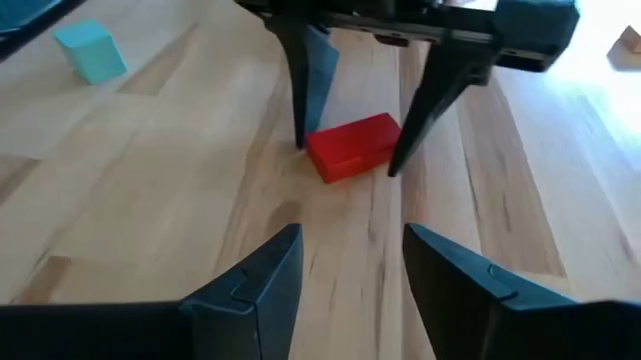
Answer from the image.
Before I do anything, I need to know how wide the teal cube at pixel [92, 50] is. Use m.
roughly 0.033 m
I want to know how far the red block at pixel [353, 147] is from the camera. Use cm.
It's 20.1 cm away.
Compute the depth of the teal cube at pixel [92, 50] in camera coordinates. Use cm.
Roughly 23.0 cm.
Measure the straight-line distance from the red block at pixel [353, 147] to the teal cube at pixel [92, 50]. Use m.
0.199 m
